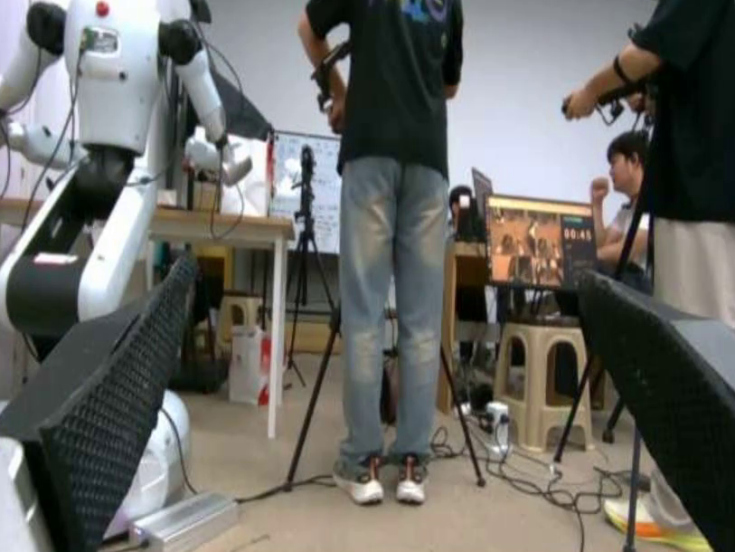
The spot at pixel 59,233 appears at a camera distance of 1106mm.
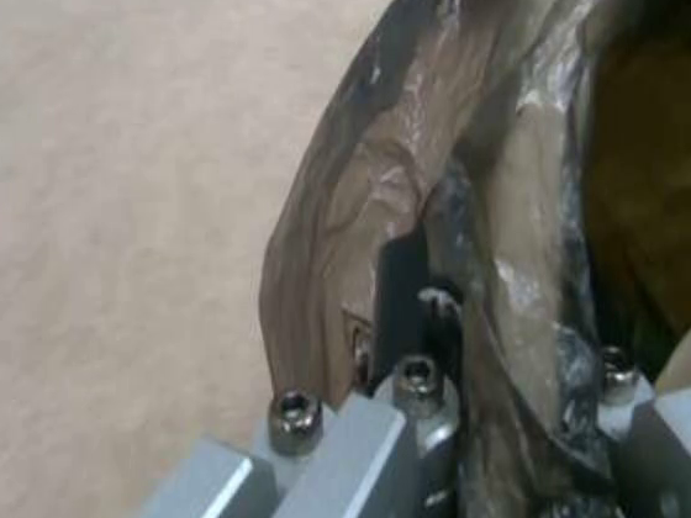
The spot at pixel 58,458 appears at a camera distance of 420mm.
